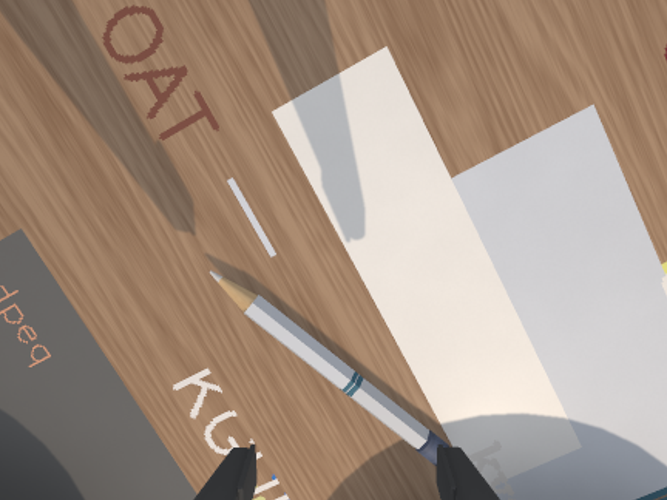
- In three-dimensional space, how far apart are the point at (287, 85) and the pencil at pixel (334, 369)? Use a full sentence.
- The distance of the point at (287, 85) from the pencil at pixel (334, 369) is about 8.6 cm.
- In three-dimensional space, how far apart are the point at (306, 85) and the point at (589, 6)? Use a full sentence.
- The distance of the point at (306, 85) from the point at (589, 6) is about 8.1 cm.
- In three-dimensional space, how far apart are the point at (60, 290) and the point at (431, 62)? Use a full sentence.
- The distance of the point at (60, 290) from the point at (431, 62) is about 13.5 cm.
